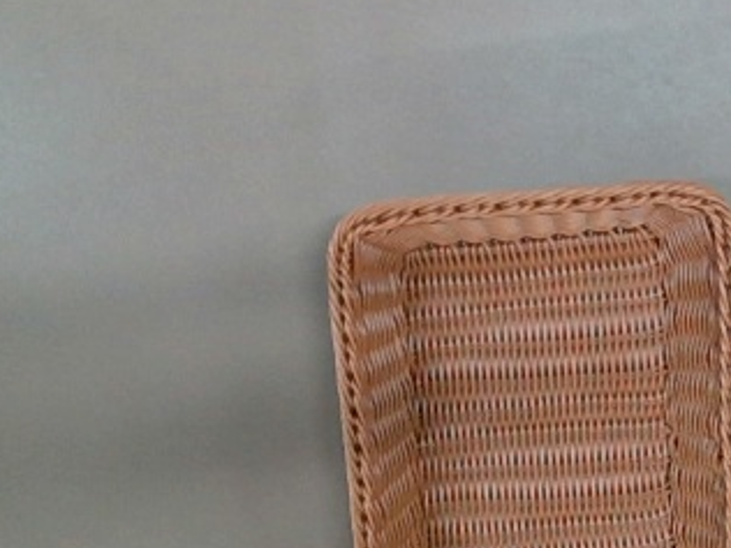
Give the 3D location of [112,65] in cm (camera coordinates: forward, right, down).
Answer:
(60.8, -16.1, -13.4)

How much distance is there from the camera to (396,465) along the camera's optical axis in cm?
58.7

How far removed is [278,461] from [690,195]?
0.329 metres

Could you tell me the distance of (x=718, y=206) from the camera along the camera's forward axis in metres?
0.493

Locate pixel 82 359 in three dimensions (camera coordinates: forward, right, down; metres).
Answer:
(0.644, -0.189, 0.058)

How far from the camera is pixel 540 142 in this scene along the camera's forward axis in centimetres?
56.7

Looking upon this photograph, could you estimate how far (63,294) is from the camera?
639 millimetres

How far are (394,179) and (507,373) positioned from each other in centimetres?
14.8

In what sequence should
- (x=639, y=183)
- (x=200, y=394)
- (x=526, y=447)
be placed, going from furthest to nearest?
(x=200, y=394) > (x=526, y=447) > (x=639, y=183)

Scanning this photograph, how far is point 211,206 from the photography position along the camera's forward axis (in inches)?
24.08

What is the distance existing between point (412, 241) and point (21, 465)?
1.054ft

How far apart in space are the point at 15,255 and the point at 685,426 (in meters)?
0.460

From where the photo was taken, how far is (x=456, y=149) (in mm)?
578

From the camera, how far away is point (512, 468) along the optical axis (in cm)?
59.8

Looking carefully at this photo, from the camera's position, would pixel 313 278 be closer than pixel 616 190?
No

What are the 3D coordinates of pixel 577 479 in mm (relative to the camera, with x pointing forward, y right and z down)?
(592, 143, 140)

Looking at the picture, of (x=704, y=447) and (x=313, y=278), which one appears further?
(x=313, y=278)

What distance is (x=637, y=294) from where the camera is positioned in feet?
1.856

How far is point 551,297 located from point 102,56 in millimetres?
329

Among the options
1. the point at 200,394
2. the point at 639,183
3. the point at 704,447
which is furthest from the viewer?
the point at 200,394

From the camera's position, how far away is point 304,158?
0.596m

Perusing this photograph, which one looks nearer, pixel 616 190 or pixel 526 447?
pixel 616 190

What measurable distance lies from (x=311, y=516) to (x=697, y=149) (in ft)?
1.185
